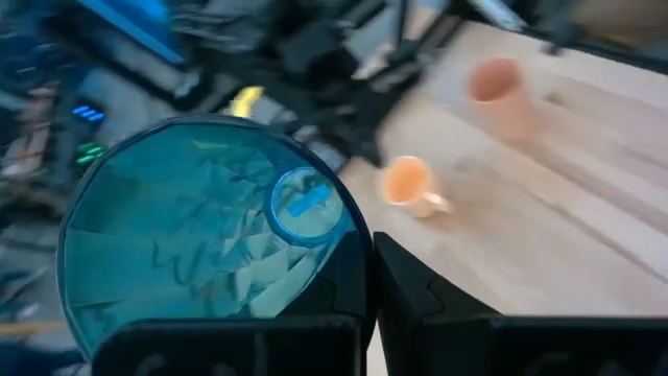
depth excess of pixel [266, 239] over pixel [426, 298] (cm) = 7.0
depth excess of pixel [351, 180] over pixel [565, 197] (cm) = 27.3
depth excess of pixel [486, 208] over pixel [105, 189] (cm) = 42.3
